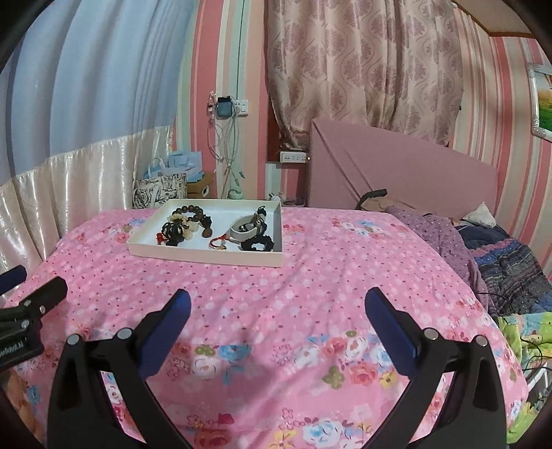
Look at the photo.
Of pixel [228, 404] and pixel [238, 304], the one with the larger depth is pixel [238, 304].
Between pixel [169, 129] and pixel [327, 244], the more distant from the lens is pixel [169, 129].
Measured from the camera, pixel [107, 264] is 33.3 cm away.
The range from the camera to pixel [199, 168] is 112.2 cm.
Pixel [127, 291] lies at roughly 29.4 cm from the camera.
